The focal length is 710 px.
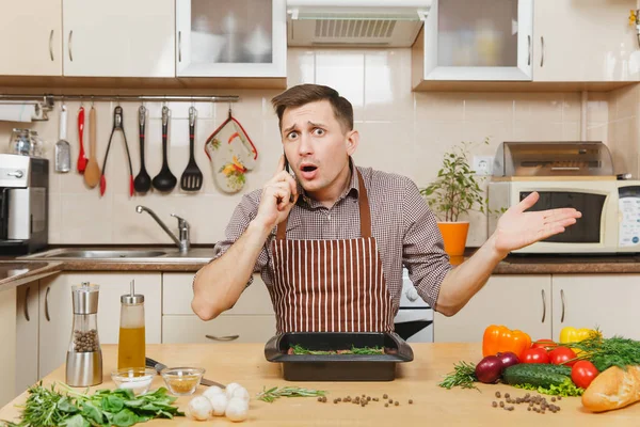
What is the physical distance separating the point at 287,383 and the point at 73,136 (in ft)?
8.17

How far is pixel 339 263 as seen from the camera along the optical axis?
2.05 m

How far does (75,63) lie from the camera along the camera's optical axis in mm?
3193

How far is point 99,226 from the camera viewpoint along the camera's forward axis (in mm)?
3582

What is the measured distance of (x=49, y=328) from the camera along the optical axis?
2949 millimetres

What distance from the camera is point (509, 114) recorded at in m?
3.62

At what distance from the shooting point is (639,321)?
297 cm

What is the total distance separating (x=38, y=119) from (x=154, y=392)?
249 centimetres

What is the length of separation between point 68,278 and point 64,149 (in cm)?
85

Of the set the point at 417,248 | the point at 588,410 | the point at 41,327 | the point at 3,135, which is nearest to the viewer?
the point at 588,410

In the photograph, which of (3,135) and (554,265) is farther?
(3,135)

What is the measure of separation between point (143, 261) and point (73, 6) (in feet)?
3.93

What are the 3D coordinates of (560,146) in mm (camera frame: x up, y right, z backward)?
(305, 1100, -3270)

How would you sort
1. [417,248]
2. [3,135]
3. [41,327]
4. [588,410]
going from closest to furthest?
1. [588,410]
2. [417,248]
3. [41,327]
4. [3,135]

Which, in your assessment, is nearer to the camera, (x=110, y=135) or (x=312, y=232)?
(x=312, y=232)

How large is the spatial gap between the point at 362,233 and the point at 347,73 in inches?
63.9

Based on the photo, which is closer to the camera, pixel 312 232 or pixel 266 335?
pixel 312 232

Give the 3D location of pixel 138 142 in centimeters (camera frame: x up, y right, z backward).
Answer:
(35, -91, -358)

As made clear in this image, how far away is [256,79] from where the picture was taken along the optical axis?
331 centimetres

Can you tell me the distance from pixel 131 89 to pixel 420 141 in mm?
1474

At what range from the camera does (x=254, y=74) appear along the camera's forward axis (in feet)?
10.6

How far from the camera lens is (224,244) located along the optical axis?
211cm

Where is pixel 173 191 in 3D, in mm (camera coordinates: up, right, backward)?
(110, -737, -3590)
